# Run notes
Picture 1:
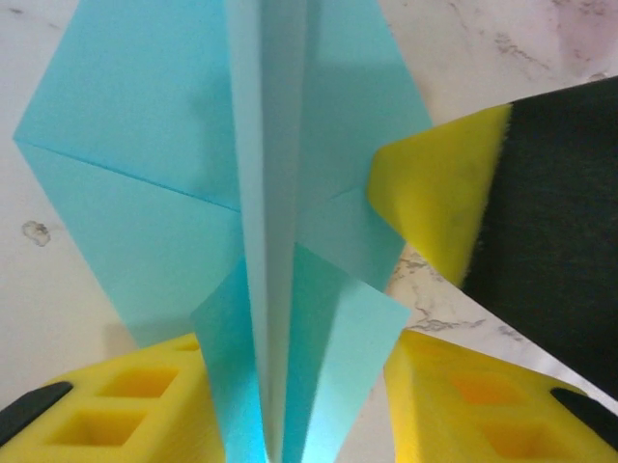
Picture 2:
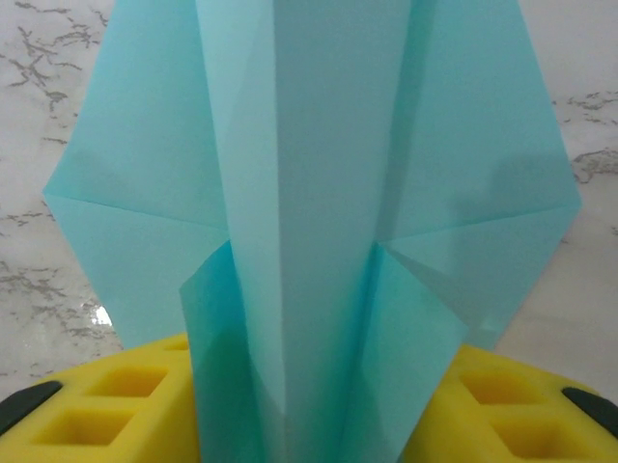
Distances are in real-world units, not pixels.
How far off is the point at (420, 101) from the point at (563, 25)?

4.8 cm

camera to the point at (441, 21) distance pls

9.6 cm

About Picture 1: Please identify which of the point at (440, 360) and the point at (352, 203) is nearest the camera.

The point at (440, 360)

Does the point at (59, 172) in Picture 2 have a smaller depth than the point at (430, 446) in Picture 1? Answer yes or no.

No

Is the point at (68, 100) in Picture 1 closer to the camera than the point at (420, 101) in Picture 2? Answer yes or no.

Yes

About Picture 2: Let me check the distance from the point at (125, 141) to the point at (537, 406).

10.5 cm

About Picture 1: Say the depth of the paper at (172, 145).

8.4 cm

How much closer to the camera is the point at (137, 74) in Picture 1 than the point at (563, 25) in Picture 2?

2.4 cm

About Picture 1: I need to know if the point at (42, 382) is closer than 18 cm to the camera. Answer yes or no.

Yes

